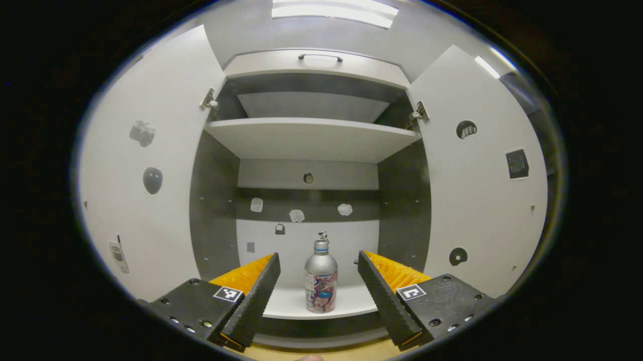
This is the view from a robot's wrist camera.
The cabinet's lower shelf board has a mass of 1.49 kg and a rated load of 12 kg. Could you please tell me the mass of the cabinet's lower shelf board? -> The lower shelf board has a mass of 1.49 kg.
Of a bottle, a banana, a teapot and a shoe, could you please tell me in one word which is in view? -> Bottle
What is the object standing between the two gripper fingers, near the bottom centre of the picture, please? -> A silver patterned bottle
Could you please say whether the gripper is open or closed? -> It is open.
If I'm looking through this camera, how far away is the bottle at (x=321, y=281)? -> Looks like 0.218 meters.
